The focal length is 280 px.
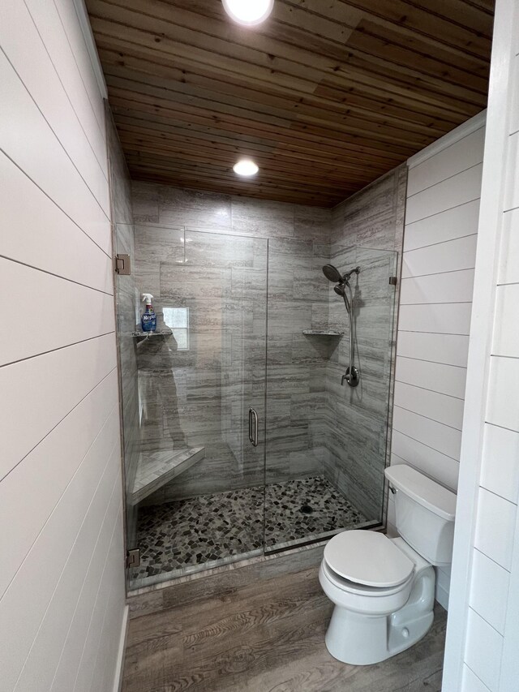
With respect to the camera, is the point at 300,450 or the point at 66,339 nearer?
the point at 66,339

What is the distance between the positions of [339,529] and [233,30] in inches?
111

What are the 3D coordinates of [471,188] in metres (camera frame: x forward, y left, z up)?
(1.48, -1.13, 0.83)

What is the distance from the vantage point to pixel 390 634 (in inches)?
56.7

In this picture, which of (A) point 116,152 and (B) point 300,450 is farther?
(B) point 300,450

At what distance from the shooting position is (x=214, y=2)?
933mm

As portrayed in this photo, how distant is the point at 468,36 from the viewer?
106 cm

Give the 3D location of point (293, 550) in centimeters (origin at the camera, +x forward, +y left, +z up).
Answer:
(188, -23, -138)

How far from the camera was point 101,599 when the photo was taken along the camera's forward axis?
1029 millimetres

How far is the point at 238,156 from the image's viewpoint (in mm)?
1817

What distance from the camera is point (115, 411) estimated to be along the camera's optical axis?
1.36 m

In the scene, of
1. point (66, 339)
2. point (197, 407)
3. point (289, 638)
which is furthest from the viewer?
point (197, 407)

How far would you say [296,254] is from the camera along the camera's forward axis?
2453 millimetres

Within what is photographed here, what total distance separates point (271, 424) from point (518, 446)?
6.27ft

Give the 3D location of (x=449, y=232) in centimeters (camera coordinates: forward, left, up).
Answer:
(160, -109, 65)

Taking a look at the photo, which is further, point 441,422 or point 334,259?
point 334,259

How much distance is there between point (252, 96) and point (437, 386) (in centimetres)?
183

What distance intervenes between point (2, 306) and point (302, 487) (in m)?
2.64

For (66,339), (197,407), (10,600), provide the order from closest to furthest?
1. (10,600)
2. (66,339)
3. (197,407)

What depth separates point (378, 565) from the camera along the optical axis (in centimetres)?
140

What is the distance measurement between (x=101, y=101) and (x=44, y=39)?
30.4 inches

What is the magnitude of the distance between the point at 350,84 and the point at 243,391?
2011mm

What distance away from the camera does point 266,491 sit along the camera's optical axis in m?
2.46
